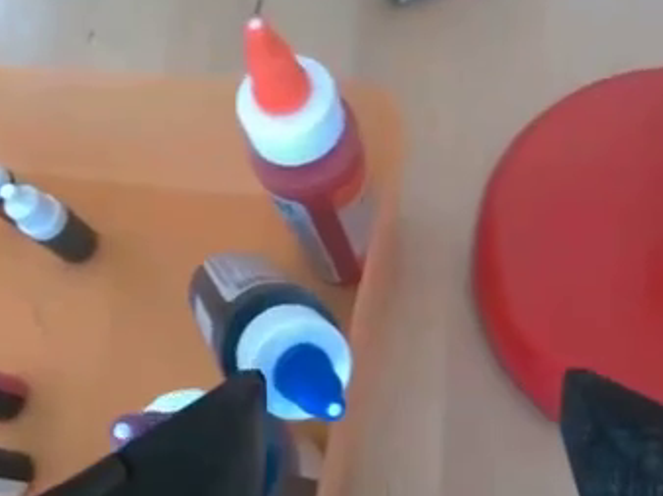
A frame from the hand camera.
**Can the hand, opened 67 mm, get around the bottle at (297, 120)? True or false?**
true

**Guess how far the bottle at (297, 120) is from the lens. Reply in plain English.**
Approximately 167 mm.

